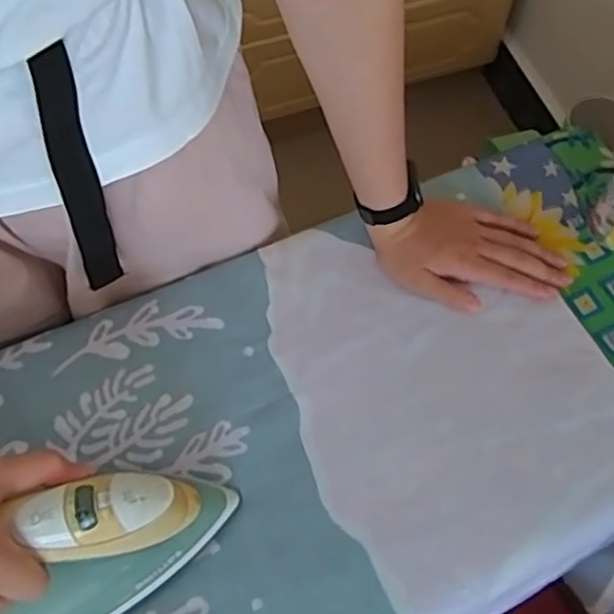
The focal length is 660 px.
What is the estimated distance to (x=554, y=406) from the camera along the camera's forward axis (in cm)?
46.9

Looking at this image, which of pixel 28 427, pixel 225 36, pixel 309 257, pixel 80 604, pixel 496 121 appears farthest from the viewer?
pixel 496 121

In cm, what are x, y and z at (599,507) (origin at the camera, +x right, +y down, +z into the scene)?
(19.7, 13.5, 43.1)

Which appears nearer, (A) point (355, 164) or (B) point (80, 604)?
(B) point (80, 604)

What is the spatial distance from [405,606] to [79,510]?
0.699ft

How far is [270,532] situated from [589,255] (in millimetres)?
337

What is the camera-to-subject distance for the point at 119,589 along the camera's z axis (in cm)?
40.9

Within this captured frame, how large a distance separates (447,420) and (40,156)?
1.048ft

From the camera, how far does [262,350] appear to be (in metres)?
0.511

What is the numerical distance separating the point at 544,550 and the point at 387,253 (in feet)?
0.792

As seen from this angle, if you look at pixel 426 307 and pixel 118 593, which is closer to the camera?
pixel 118 593

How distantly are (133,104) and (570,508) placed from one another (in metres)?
0.382

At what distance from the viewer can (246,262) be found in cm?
55.1

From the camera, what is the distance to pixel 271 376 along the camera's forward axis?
0.500m

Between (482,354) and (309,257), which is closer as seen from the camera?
(482,354)

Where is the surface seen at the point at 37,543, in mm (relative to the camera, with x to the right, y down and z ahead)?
(-136, 120, 349)

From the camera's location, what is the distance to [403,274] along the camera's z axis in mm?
514

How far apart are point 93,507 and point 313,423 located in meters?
0.172

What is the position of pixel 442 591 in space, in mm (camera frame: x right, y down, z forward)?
(89, 186, 427)

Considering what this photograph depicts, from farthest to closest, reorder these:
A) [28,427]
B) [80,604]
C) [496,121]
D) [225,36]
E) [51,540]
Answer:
[496,121] > [28,427] > [225,36] > [80,604] > [51,540]

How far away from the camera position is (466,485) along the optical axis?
0.456 metres

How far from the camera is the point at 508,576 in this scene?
428mm

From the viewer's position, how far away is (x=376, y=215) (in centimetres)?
49.9
